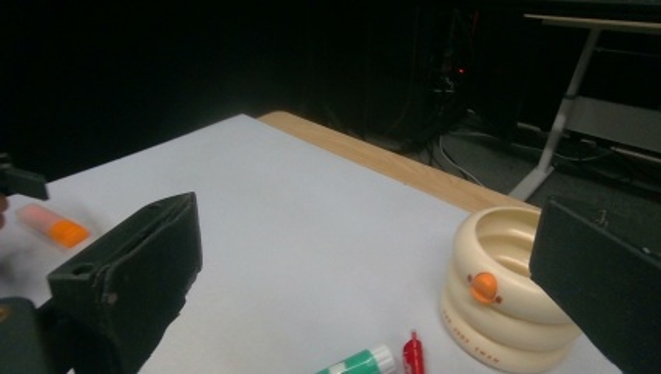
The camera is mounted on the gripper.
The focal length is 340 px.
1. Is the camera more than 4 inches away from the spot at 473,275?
Yes
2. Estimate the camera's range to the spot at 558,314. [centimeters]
It's about 21.3 centimeters away.
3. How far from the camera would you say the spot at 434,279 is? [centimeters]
Its depth is about 34.3 centimeters.
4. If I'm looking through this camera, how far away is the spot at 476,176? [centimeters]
That's 160.8 centimeters.
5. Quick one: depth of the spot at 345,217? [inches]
16.8 inches.
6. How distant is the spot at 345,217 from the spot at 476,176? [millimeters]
Looks like 1362 millimeters.
